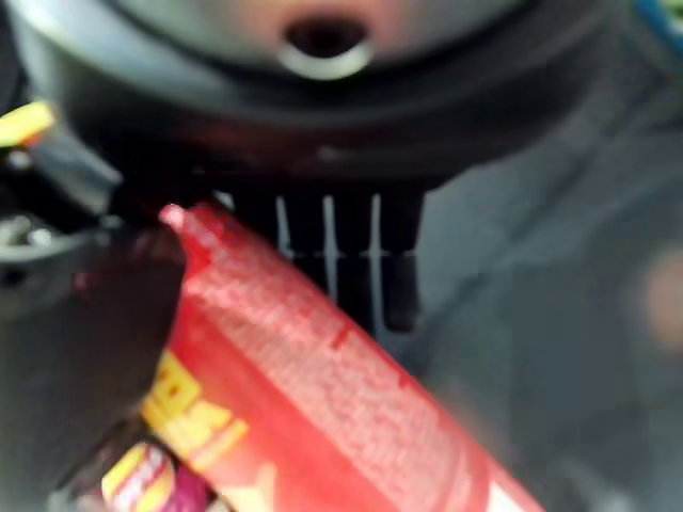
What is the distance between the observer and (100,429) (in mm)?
66

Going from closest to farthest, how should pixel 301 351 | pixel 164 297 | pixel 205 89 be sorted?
pixel 205 89, pixel 164 297, pixel 301 351

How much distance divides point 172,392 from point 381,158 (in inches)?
3.00

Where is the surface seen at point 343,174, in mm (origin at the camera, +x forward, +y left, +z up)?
(64, 0, 18)

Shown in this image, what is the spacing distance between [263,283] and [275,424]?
1.52 inches

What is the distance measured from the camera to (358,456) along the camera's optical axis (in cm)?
8.2

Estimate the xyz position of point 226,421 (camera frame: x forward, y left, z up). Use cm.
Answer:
(8.2, 2.9, -4.0)

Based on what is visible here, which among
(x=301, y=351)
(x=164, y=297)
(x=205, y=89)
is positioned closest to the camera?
(x=205, y=89)

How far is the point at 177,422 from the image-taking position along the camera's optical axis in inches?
3.23

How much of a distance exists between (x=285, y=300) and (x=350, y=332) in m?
0.02

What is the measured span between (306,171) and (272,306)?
45mm

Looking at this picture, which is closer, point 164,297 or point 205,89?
point 205,89

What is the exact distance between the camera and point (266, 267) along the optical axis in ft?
0.33

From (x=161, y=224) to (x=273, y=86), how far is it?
1.39 inches

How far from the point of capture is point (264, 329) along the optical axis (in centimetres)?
8.9

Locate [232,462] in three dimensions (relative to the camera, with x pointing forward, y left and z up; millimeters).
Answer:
(82, 28, -50)

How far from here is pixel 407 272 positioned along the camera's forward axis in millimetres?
122

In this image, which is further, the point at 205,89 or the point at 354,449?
the point at 354,449

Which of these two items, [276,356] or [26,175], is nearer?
[26,175]

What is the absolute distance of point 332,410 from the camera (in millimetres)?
84

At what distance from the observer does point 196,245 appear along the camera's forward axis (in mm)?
94

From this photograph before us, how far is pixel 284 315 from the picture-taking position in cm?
9.3
